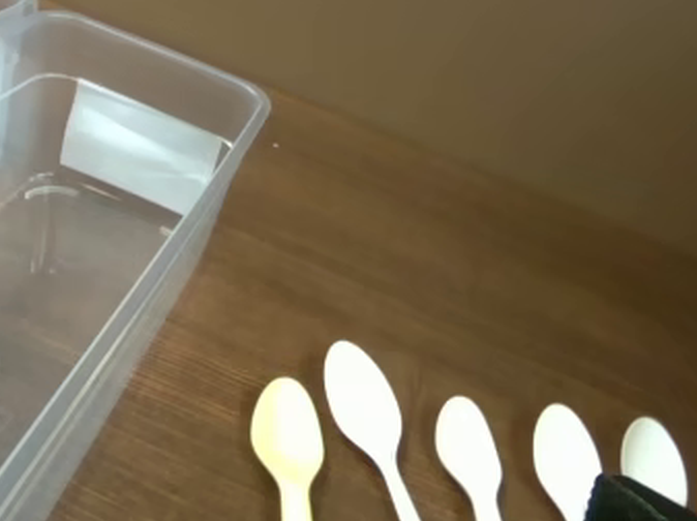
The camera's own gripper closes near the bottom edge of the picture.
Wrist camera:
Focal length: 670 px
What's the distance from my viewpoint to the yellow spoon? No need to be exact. approx. 12 inches
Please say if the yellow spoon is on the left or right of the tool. right
